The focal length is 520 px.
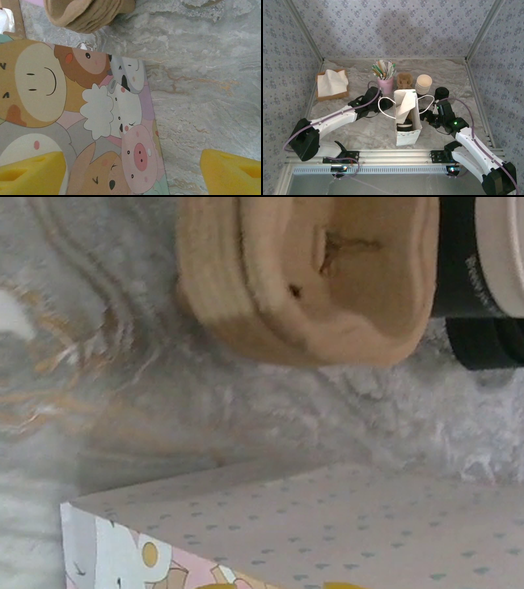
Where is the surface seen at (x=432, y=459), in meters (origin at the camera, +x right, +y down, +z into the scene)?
(0.126, 0.049, 0.374)

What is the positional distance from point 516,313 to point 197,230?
16.0 cm

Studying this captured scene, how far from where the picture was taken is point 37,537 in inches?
7.51

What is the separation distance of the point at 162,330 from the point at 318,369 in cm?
10.2

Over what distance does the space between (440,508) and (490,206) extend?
0.130 meters

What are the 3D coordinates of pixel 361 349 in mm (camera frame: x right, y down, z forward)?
(37, -16, 190)

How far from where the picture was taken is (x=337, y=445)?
304mm

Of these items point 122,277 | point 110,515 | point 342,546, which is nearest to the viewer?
point 342,546

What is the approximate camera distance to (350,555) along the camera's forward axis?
0.467 ft

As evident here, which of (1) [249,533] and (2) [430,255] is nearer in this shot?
(1) [249,533]

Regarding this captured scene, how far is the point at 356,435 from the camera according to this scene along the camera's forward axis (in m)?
0.315

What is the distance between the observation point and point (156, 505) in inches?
7.44

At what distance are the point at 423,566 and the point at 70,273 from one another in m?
0.164

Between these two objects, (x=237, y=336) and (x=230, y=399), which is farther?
(x=230, y=399)

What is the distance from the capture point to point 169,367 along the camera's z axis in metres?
0.230

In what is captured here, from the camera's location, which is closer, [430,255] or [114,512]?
[114,512]

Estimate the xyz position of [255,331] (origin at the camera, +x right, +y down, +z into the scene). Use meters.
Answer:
(-0.002, -0.021, 0.178)

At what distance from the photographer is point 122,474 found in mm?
214

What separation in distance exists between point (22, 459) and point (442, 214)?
20.8 cm

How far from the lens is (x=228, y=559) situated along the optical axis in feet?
0.457

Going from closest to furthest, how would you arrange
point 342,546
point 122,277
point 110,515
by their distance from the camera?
point 342,546 < point 110,515 < point 122,277

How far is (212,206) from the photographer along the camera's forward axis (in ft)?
0.559

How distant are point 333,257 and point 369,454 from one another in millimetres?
138
